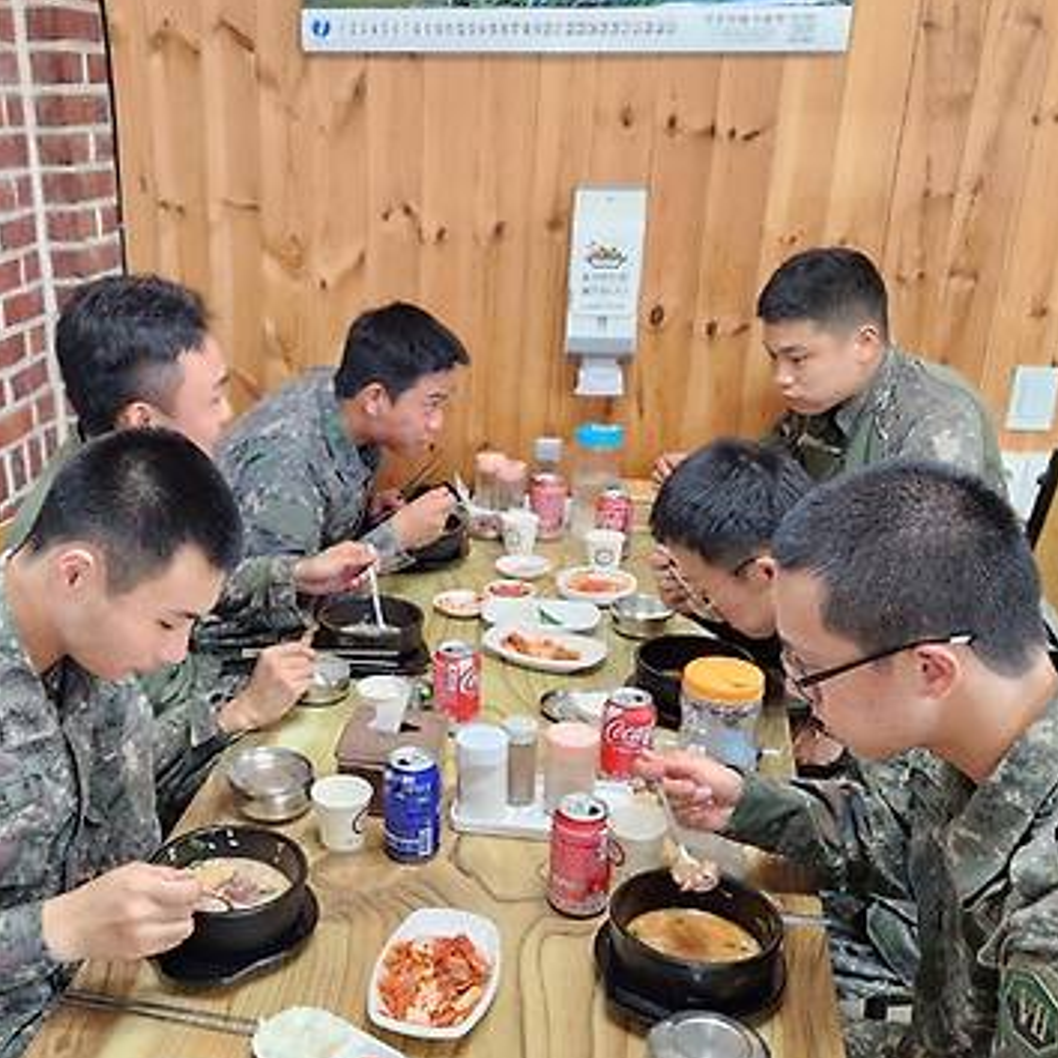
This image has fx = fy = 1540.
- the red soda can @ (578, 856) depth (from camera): 1431 mm
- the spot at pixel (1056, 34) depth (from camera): 2486 mm
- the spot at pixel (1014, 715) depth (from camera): 1299 mm
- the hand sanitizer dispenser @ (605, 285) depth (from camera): 2749 mm
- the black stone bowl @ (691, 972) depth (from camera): 1275 mm
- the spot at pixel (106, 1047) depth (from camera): 1279 mm
